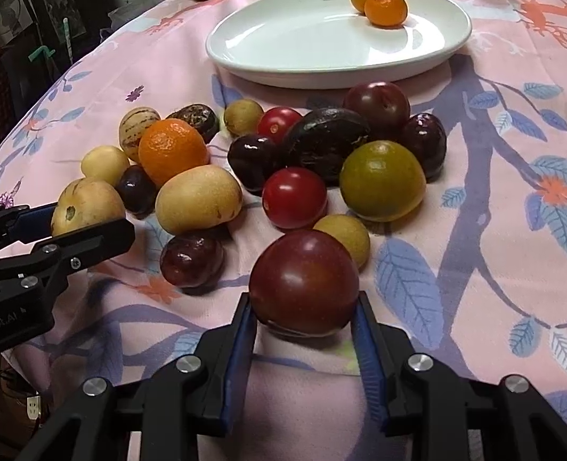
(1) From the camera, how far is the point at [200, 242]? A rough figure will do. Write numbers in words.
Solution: Six inches.
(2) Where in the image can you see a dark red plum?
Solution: [305, 281]
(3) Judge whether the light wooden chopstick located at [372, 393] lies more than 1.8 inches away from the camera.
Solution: Not in this picture.
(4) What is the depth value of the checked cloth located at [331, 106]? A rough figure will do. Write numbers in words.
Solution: No checked cloth in this image.
